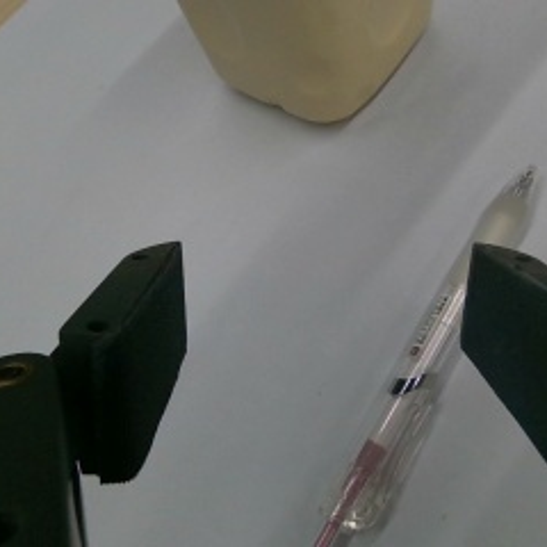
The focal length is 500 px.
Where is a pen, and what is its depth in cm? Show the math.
Pixel: (384, 461)
Edges: (406, 347), (449, 368)
Size in pixels = √((449 − 406)² + (368 − 347)²) = 48 px
Physical size ≈ 1.6 cm
Depth = focal length × physical size / size in pixels = 500 × 1.6 / 48 = 16.7 cm
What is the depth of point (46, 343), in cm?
20.9
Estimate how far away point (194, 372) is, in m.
0.187
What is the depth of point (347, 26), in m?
0.168
